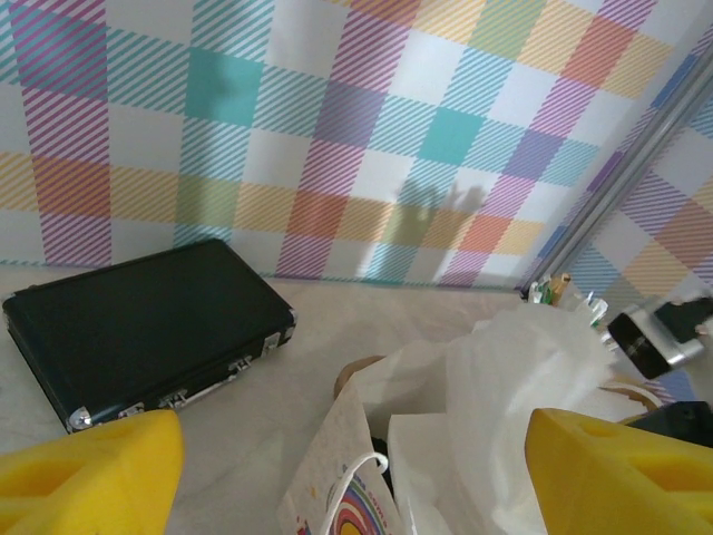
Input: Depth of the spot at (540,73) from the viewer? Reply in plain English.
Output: The estimated depth of the spot at (540,73) from the camera is 65.7 centimetres.
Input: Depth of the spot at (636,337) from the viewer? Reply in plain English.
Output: The estimated depth of the spot at (636,337) from the camera is 26.0 centimetres.
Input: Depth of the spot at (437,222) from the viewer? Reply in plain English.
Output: The estimated depth of the spot at (437,222) from the camera is 81.2 centimetres.
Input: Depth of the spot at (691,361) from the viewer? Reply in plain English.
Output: The estimated depth of the spot at (691,361) from the camera is 24.0 centimetres.
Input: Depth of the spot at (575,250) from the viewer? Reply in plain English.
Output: The estimated depth of the spot at (575,250) from the camera is 92.2 centimetres.
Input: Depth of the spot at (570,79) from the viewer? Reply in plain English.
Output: The estimated depth of the spot at (570,79) from the camera is 67.9 centimetres.
